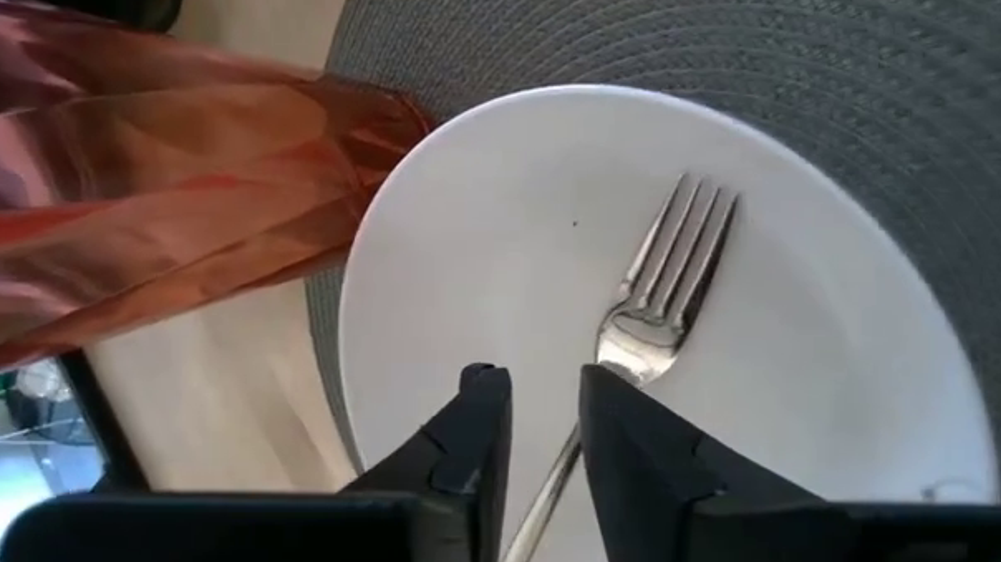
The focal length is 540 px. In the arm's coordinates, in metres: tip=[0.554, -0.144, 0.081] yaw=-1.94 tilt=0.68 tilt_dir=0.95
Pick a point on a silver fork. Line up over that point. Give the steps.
Silver fork: at (647, 324)
Where the gripper would land: (668, 326)
Gap right in the image ≈ -0.006 m
Gap up in the image ≈ 0.000 m
Image right, in the arm's axes = (cos(yaw), sin(yaw)) = (cos(-1.94), sin(-1.94)) = (-0.361, -0.933)
Image up, in the arm's axes = (-sin(yaw), cos(yaw)) = (0.933, -0.361)
Move = gap right * image right + gap up * image up = -0.006 * (-0.361, -0.933) + 0.000 * (0.933, -0.361) = (0.002, 0.006) m
Target = tip + move = (0.554, -0.144) + (0.002, 0.006) = (0.556, -0.138) m
Length of the move = sqrt(0.002^2 + 0.006^2) = 0.006 m
Lined up to begin with (within 0.02 m)? 0.006 < 0.02, so yes
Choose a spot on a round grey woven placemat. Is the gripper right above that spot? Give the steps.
Round grey woven placemat: at (875, 75)
Where the gripper would land: (668, 326)
Gap right in the image ≈ 0.044 m
Gap up in the image ≈ 0.067 m
Image right, in the arm's axes = (cos(yaw), sin(yaw)) = (cos(-1.94), sin(-1.94)) = (-0.361, -0.933)
Image up, in the arm's axes = (-sin(yaw), cos(yaw)) = (0.933, -0.361)
Move = gap right * image right + gap up * image up = 0.044 * (-0.361, -0.933) + 0.067 * (0.933, -0.361) = (0.047, -0.065) m
Target = tip + move = (0.554, -0.144) + (0.047, -0.065) = (0.601, -0.209) m
Length of the move = sqrt(0.047^2 + (-0.065)^2) = 0.080 m
Lined up (within 0.02 m)? 0.080 >= 0.02, so no
